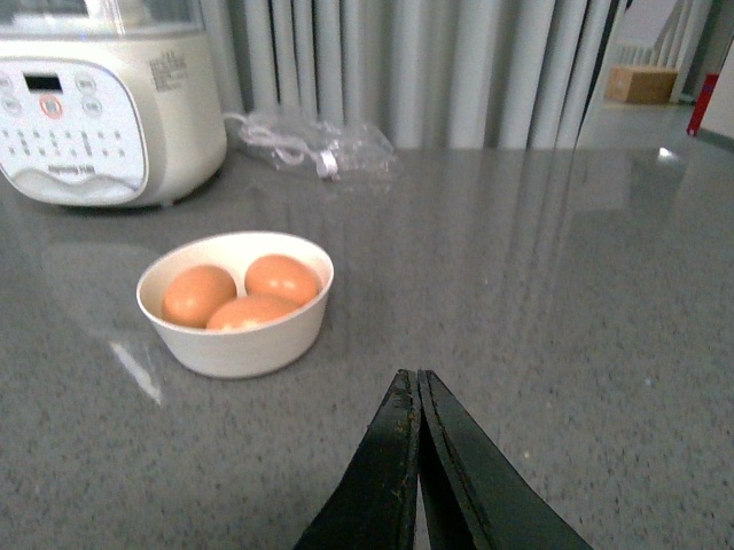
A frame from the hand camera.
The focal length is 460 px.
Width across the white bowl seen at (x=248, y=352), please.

Roughly 0.104 m.

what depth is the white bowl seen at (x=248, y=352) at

Roughly 0.246 m.

